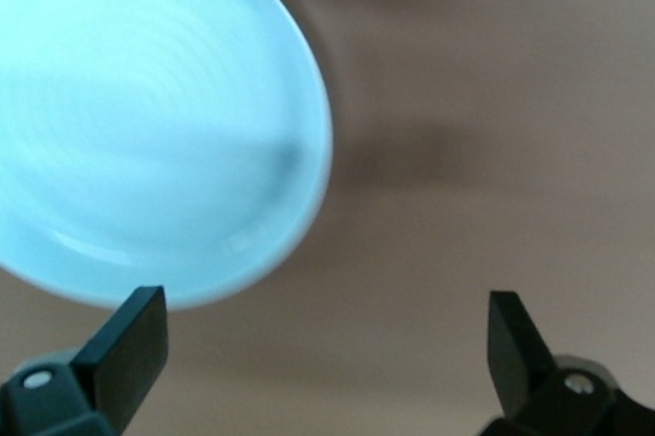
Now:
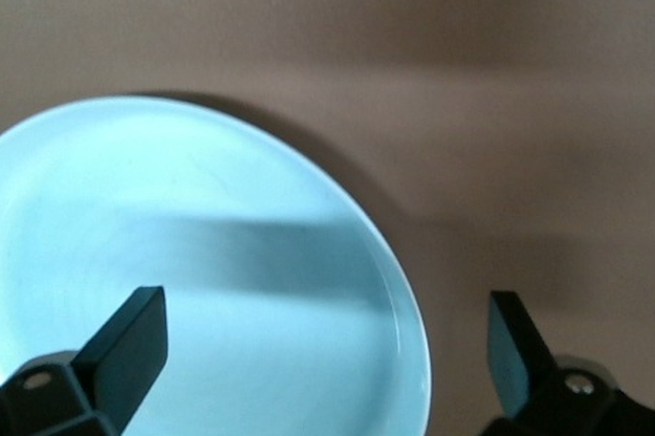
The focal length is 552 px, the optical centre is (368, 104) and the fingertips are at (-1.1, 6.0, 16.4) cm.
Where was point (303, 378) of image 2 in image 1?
[227, 152]
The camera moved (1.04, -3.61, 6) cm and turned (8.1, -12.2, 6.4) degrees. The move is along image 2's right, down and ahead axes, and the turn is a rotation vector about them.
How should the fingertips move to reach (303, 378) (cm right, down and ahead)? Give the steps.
In image 1: (227, 152)
Lens distortion: small
Without the rotation = (227, 152) rotated by (-8.1, 12.2, -6.4) degrees = (356, 239)
Parallax in y = 239 - 378 = -139 px
Pixels from centre = 239 - 104 = 135 px
Depth = (focal length * move down - pixels from centre * move ahead) / parallax = (552 * (-3.61) - 135 * 6) / (-139) = (-1992.72 - 810) / (-139) = -2802.72 / (-139) = 20.2 cm
Right of the camera = (x - centre x) * depth / focal length = (303 - 368) * 20.2 / 552 = -2.4 cm
Down from the camera = (y - centre y) * depth / focal length = (378 - 104) * 20.2 / 552 = 10.0 cm
Offset = (right, down, depth) - fingertips = (-2.4, 10.0, 20.2) - (-1.1, 6.0, 16.4) = (-1.3, 4.0, 3.8) cm
Between the fingers? no
